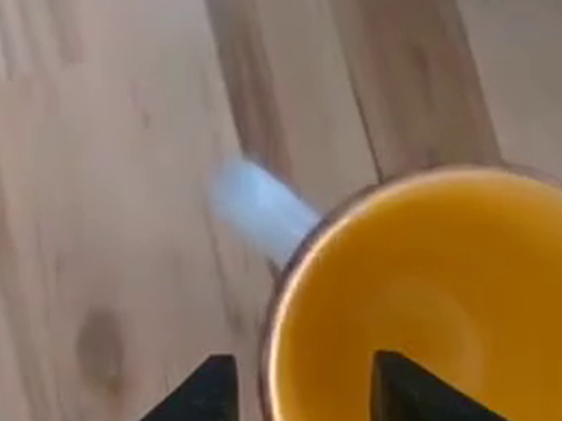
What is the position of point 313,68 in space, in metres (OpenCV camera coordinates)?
(0.011, -0.051, 0.260)

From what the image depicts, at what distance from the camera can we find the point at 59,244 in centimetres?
25.1

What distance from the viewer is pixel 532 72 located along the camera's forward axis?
25.8 cm

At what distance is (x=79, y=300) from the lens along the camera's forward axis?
0.814 feet

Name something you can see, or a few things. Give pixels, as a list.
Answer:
- yellow-orange mug [476, 354]

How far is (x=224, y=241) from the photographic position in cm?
25.0

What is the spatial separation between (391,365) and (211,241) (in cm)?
15.5

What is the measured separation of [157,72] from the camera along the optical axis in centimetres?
26.1

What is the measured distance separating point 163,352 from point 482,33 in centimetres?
16.0

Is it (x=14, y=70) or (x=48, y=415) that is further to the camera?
(x=14, y=70)

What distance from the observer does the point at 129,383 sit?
0.797 feet

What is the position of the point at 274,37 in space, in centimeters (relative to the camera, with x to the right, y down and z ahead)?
(-0.3, -6.2, 26.2)

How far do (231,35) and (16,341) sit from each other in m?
0.136

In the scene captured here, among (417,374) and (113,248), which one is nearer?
(417,374)

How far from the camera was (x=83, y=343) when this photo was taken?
0.245 meters

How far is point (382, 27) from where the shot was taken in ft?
0.859

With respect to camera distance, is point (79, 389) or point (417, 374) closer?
point (417, 374)

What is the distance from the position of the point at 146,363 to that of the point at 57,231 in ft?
0.191
